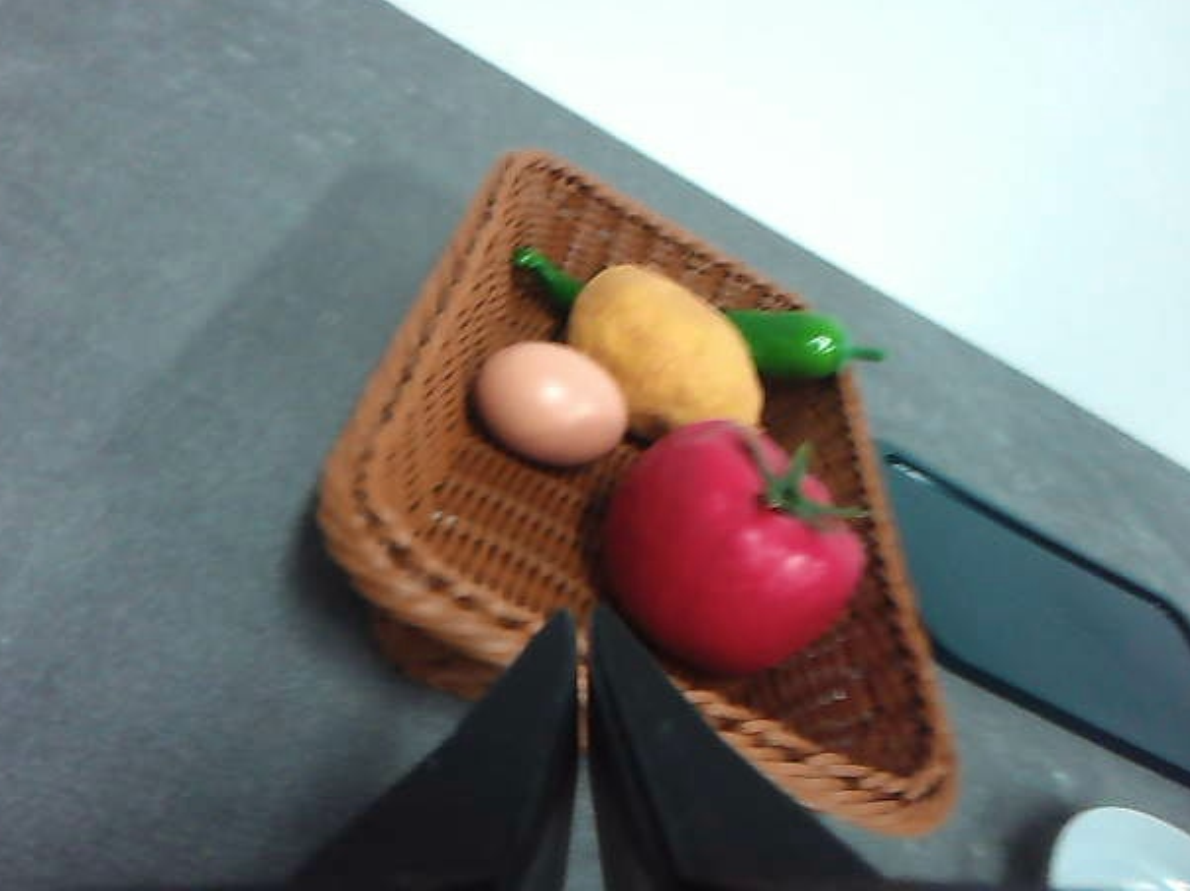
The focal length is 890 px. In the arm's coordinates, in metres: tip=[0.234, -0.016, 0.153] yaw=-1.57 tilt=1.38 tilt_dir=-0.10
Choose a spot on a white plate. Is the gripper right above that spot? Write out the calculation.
White plate: pixel (1112, 850)
Going straight down, the gripper lands: below the picture
Offset right in the picture ≈ 0.303 m
Offset up in the picture ≈ 0.120 m
Picture right, in the arm's axes = (cos(yaw), sin(yaw)) = (cos(-1.57), sin(-1.57)) = (0.001, -1.000)
Picture up, in the arm's axes = (-sin(yaw), cos(yaw)) = (1.000, 0.001)
Move = offset right * picture right + offset up * picture up = 0.303 * (0.001, -1.000) + 0.120 * (1.000, 0.001) = (0.120, -0.303) m
Target = tip + move = (0.234, -0.016) + (0.120, -0.303) = (0.354, -0.319) m
Distance to move = sqrt(0.120^2 + (-0.303)^2) = 0.326 m
Lined up (within 0.02 m)? 0.326 >= 0.02, so no
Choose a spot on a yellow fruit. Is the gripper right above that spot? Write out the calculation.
Yellow fruit: pixel (679, 360)
Going straight down, the gripper lands: below the picture
Offset right in the picture ≈ 0.072 m
Offset up in the picture ≈ 0.223 m
Picture right, in the arm's axes = (cos(yaw), sin(yaw)) = (cos(-1.57), sin(-1.57)) = (0.001, -1.000)
Picture up, in the arm's axes = (-sin(yaw), cos(yaw)) = (1.000, 0.001)
Move = offset right * picture right + offset up * picture up = 0.072 * (0.001, -1.000) + 0.223 * (1.000, 0.001) = (0.223, -0.072) m
Target = tip + move = (0.234, -0.016) + (0.223, -0.072) = (0.457, -0.088) m
Distance to move = sqrt(0.223^2 + (-0.072)^2) = 0.234 m
Lined up (within 0.02 m)? 0.234 >= 0.02, so no
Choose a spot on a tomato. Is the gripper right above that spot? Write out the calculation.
Tomato: pixel (732, 557)
Going straight down, the gripper lands: below the picture
Offset right in the picture ≈ 0.079 m
Offset up in the picture ≈ 0.113 m
Picture right, in the arm's axes = (cos(yaw), sin(yaw)) = (cos(-1.57), sin(-1.57)) = (0.001, -1.000)
Picture up, in the arm's axes = (-sin(yaw), cos(yaw)) = (1.000, 0.001)
Move = offset right * picture right + offset up * picture up = 0.079 * (0.001, -1.000) + 0.113 * (1.000, 0.001) = (0.113, -0.079) m
Target = tip + move = (0.234, -0.016) + (0.113, -0.079) = (0.347, -0.095) m
Distance to move = sqrt(0.113^2 + (-0.079)^2) = 0.138 m
Lined up (within 0.02 m)? 0.138 >= 0.02, so no
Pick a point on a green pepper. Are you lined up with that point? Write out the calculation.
Green pepper: pixel (801, 345)
Going straight down, the gripper lands: below the picture
Offset right in the picture ≈ 0.137 m
Offset up in the picture ≈ 0.278 m
Picture right, in the arm's axes = (cos(yaw), sin(yaw)) = (cos(-1.57), sin(-1.57)) = (0.001, -1.000)
Picture up, in the arm's axes = (-sin(yaw), cos(yaw)) = (1.000, 0.001)
Move = offset right * picture right + offset up * picture up = 0.137 * (0.001, -1.000) + 0.278 * (1.000, 0.001) = (0.278, -0.137) m
Target = tip + move = (0.234, -0.016) + (0.278, -0.137) = (0.512, -0.153) m
Distance to move = sqrt(0.278^2 + (-0.137)^2) = 0.310 m
Lined up (within 0.02 m)? 0.310 >= 0.02, so no
